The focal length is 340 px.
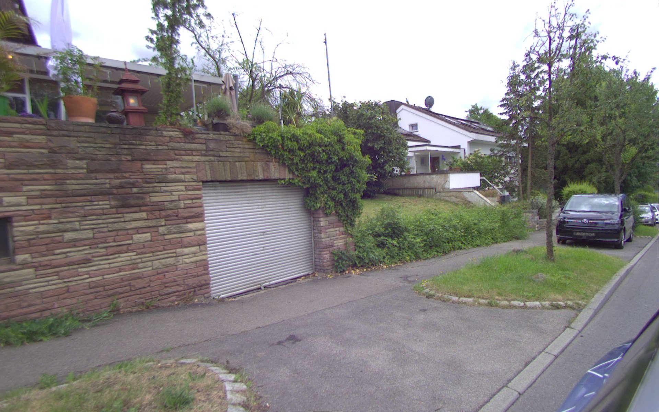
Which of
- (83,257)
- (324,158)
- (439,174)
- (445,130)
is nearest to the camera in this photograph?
(83,257)

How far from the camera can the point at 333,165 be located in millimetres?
7151

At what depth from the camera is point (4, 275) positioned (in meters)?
3.86

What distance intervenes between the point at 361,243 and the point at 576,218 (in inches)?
346

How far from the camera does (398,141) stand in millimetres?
17195

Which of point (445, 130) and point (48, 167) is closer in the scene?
point (48, 167)

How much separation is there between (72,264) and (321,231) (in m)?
4.31

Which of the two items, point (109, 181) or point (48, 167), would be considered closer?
point (48, 167)

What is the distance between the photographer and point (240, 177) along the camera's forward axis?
5974 millimetres

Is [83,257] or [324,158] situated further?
[324,158]

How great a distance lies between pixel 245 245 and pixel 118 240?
2.13m

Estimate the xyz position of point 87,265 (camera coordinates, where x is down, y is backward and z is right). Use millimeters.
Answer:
(784, -4395, -3073)

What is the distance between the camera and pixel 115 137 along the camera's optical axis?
469 cm

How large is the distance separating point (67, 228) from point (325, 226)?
14.6 feet

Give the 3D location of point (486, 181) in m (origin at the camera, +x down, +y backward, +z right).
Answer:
(-1.40, -24.03, 11.37)

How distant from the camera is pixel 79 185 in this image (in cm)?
439

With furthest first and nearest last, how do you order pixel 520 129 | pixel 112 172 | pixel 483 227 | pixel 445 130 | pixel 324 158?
pixel 445 130, pixel 520 129, pixel 483 227, pixel 324 158, pixel 112 172

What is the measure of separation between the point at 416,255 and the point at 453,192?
9.50m

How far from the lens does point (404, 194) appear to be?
1949cm

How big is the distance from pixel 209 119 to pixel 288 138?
1.46 m

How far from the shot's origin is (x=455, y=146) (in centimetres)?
2409

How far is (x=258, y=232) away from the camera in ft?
21.3

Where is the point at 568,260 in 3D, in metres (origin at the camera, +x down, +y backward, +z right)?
(1.21, -7.31, 5.21)
